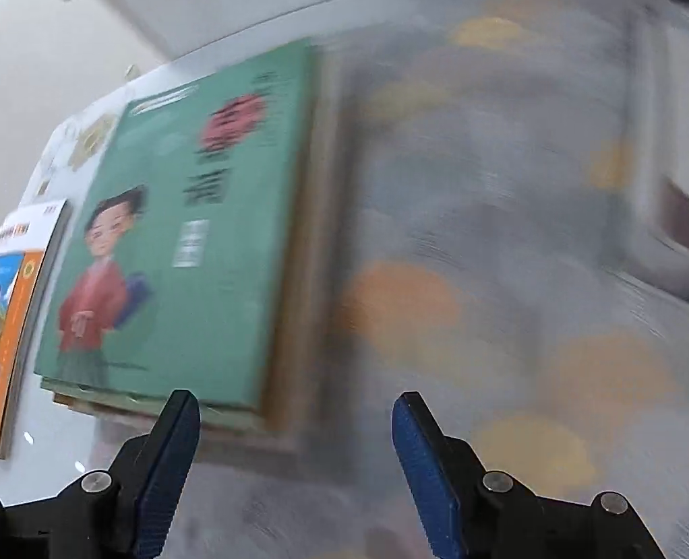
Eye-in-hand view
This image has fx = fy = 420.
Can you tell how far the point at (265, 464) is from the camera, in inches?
6.7 inches

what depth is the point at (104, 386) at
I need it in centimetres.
16.9 centimetres

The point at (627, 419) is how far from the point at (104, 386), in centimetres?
22.7 centimetres

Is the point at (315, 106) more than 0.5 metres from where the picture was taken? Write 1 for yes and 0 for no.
0

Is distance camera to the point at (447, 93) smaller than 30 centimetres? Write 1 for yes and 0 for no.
1

